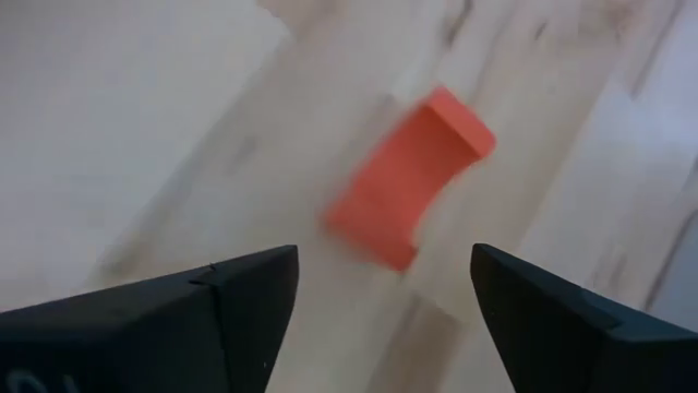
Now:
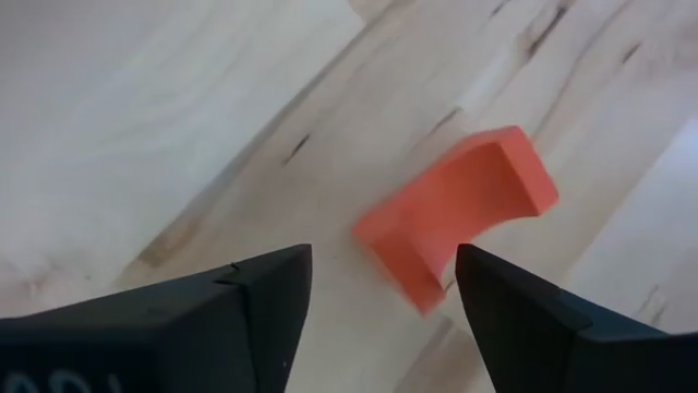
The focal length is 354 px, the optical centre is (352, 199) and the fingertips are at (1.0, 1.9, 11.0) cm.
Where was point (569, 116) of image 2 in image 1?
[498, 86]
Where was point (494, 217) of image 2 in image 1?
[446, 173]
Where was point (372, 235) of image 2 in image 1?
[340, 214]
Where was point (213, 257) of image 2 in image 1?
[178, 259]
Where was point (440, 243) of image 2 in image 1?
[404, 209]
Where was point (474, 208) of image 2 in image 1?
[428, 169]
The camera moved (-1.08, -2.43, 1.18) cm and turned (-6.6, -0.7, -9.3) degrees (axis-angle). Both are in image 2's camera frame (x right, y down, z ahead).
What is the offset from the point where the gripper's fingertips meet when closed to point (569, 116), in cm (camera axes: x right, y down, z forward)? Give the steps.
Match in image 1: (498, 86)
Lens distortion: small
With the camera's turn undone = (498, 86) rotated by (6.6, 0.7, 9.3) degrees = (530, 66)
Parallax in y = 66 − 116 = -50 px
Pixels from centre = 66 − 199 = -133 px
Depth = (focal length × move down − pixels from centre × move ahead) ÷ parallax = (354 × (-2.43) − (-133) × 1.18) ÷ (-50) = (-860.22 − (-156.94)) ÷ (-50) = -703.28 ÷ (-50) = 14.1 cm
Right of the camera = (x − centre x) × depth ÷ focal length = (569 − 352) × 14.1 ÷ 354 = 8.6 cm
Down from the camera = (y − centre y) × depth ÷ focal length = (116 − 199) × 14.1 ÷ 354 = -3.3 cm
From the fingertips = (right, down, depth) − fingertips = (8.6, -3.3, 14.1) − (1.0, 1.9, 11.0) = (7.6, -5.2, 3.1) cm
Between the fingers? no
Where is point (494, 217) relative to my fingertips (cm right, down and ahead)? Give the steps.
Match in image 1: (446, 173)
Lens distortion: small
With the camera's turn undone = (446, 173) rotated by (6.6, 0.7, 9.3) degrees = (458, 148)
Parallax in y = 148 − 217 = -69 px
Pixels from centre = 148 − 199 = -51 px
Depth = (focal length × move down − pixels from centre × move ahead) ÷ parallax = (354 × (-2.43) − (-51) × 1.18) ÷ (-69) = (-860.22 − (-60.18)) ÷ (-69) = -800.04 ÷ (-69) = 11.6 cm
Right of the camera = (x − centre x) × depth ÷ focal length = (494 − 352) × 11.6 ÷ 354 = 4.7 cm
Down from the camera = (y − centre y) × depth ÷ focal length = (217 − 199) × 11.6 ÷ 354 = 0.6 cm
From the fingertips = (right, down, depth) − fingertips = (4.7, 0.6, 11.6) − (1.0, 1.9, 11.0) = (3.7, -1.3, 0.6) cm
Between the fingers? maybe
